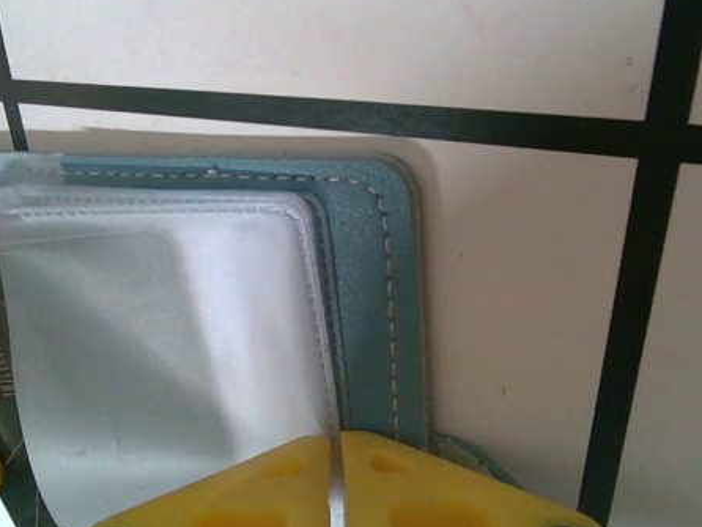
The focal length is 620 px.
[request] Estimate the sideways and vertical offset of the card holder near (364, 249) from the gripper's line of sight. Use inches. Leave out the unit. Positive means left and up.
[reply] [-0.1, 1.4]
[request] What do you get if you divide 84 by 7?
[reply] Twelve
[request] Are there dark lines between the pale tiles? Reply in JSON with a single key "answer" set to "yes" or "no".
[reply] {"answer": "yes"}
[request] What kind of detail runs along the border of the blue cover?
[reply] A line of pale stitching
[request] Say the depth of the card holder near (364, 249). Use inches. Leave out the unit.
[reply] 3.2
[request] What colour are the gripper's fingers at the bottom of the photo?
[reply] The gripper's fingers are yellow.
